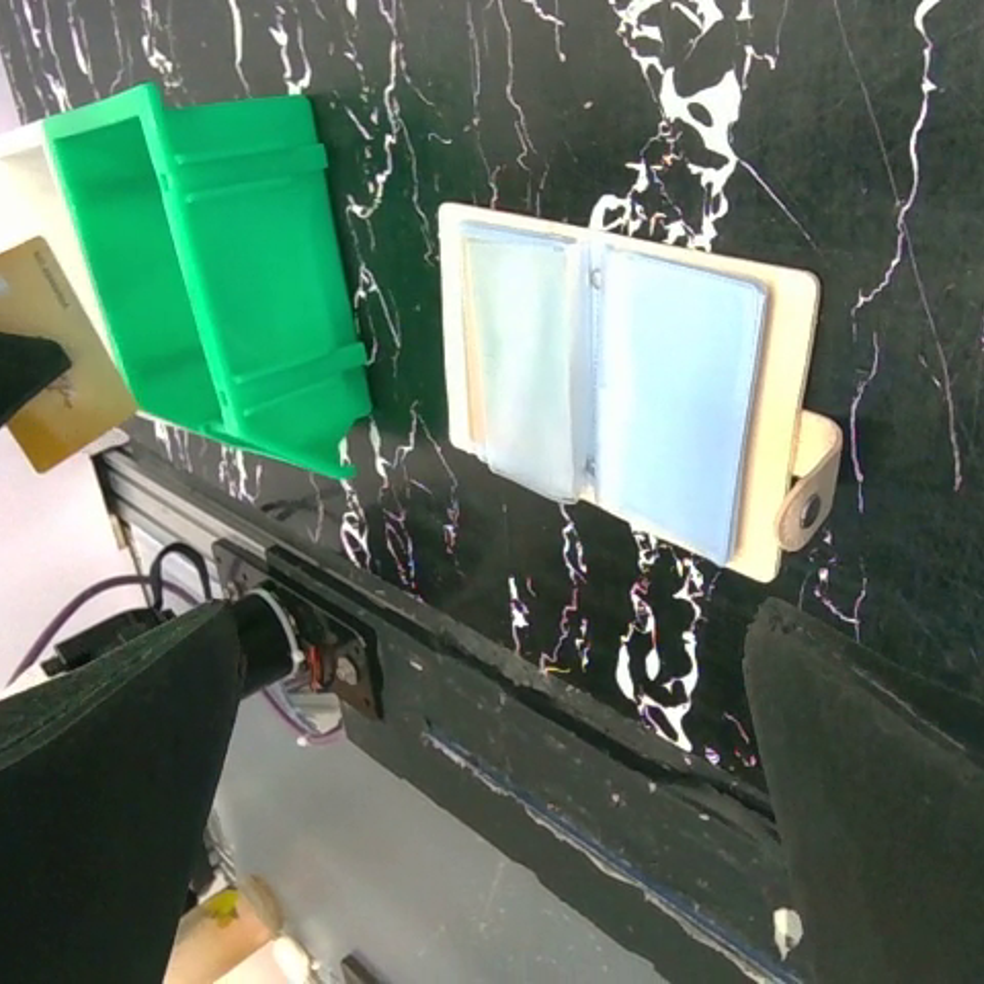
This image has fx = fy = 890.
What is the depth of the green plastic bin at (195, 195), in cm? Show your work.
Real size ≈ 14.7 cm
Edges: (173, 110), (284, 460)
Apparent size = sqrt((284 - 173)^2 + (460 - 110)^2) = 367 px
Distance = focal length * real size / apparent size = 890 * 14.7 / 367 = 35.6 cm
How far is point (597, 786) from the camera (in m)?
0.42
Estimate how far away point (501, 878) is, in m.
0.53
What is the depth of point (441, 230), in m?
0.35
